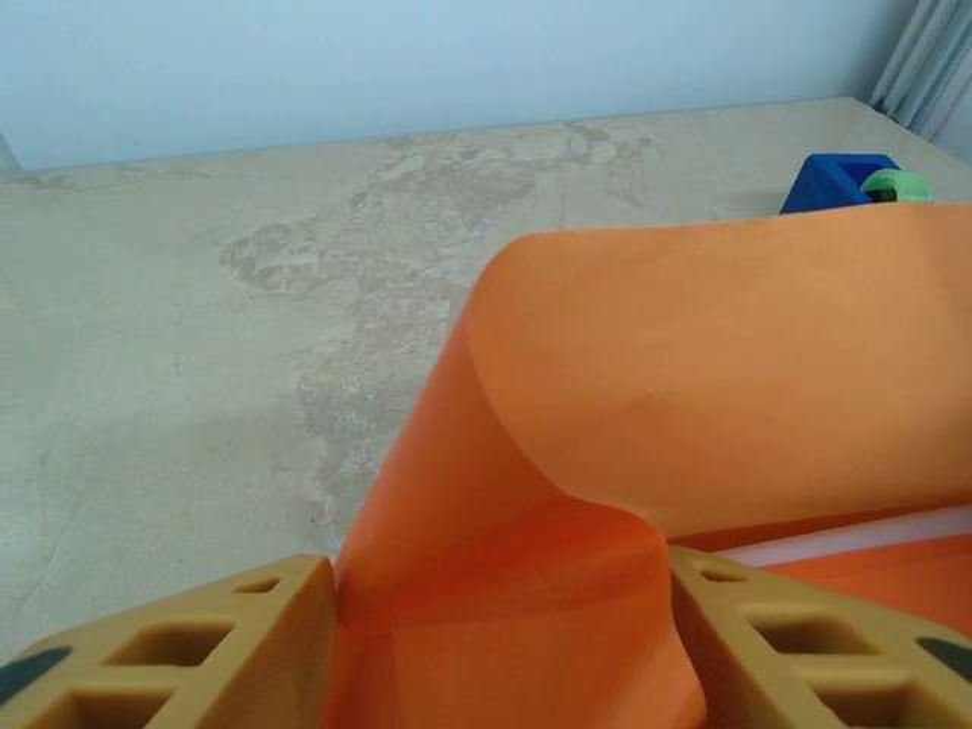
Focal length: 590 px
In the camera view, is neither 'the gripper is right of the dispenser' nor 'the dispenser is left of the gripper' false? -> no
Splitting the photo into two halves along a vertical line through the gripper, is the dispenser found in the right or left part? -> right
